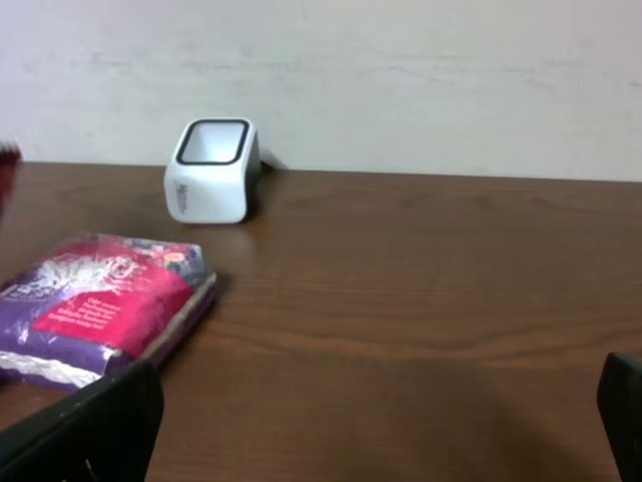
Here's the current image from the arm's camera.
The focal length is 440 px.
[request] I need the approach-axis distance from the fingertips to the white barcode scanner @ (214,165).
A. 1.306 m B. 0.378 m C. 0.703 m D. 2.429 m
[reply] B
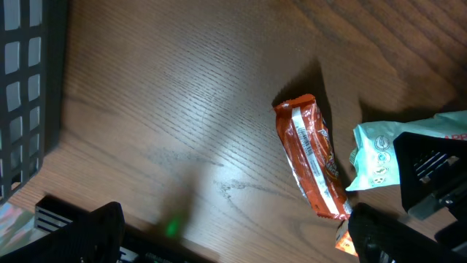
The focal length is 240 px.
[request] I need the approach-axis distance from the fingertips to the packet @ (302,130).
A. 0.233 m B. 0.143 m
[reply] B
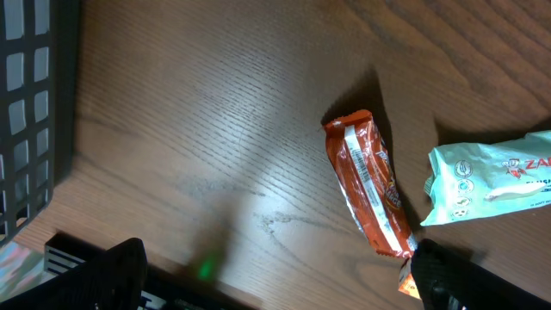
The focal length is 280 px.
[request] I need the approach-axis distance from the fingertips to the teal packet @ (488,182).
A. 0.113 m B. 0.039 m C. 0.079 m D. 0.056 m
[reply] A
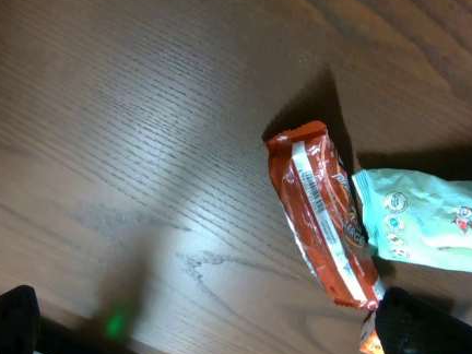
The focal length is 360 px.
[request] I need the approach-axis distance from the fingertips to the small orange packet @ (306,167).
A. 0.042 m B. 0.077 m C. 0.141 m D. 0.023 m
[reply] C
